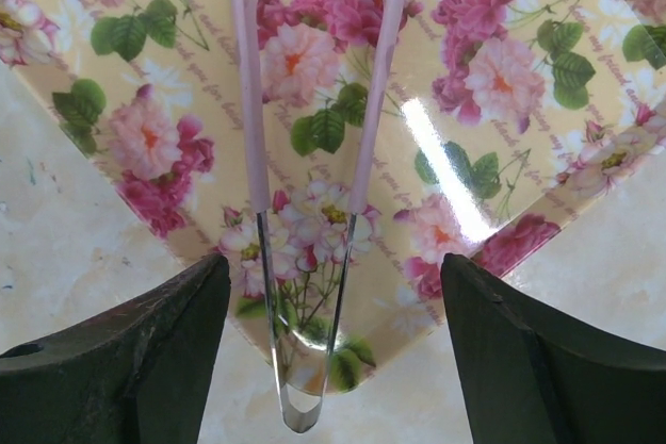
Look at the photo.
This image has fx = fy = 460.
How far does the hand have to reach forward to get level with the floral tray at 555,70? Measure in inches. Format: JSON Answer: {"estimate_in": 3.1}
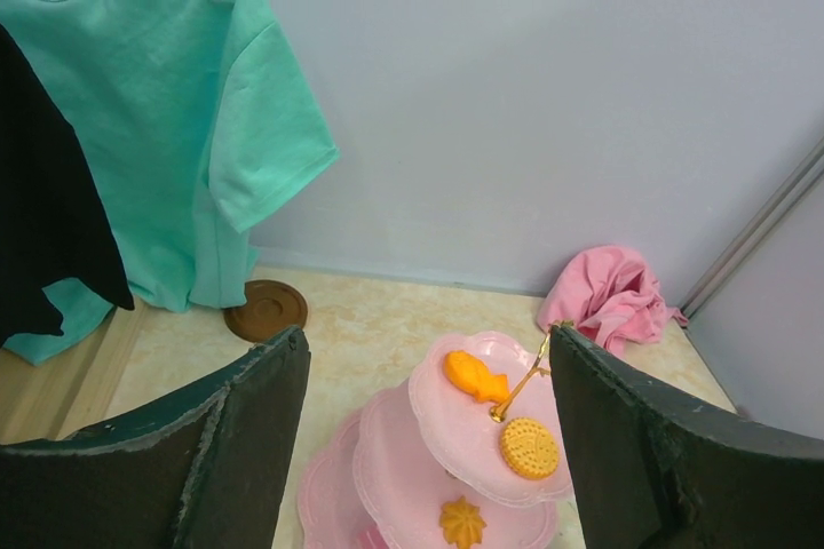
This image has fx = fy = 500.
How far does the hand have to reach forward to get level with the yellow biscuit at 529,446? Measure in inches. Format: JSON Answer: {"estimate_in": 2.4}
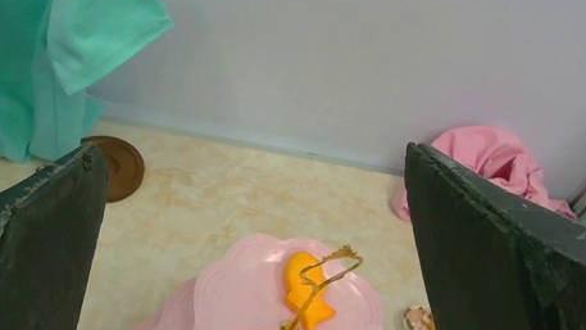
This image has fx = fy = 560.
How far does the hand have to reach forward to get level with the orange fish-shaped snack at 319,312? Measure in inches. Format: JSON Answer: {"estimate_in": 2.3}
